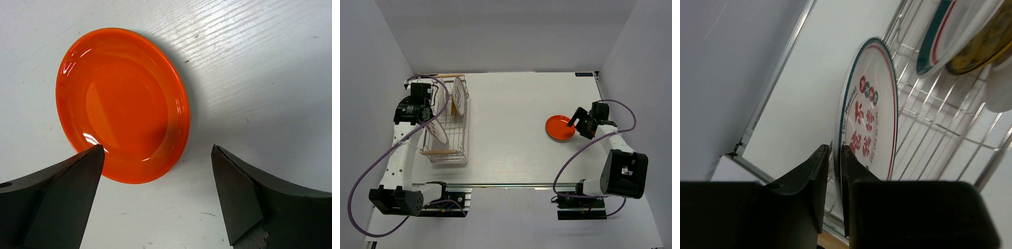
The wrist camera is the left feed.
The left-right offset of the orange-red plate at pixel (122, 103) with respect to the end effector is 0.039 metres left.
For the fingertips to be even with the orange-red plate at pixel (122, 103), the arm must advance 0.069 metres.
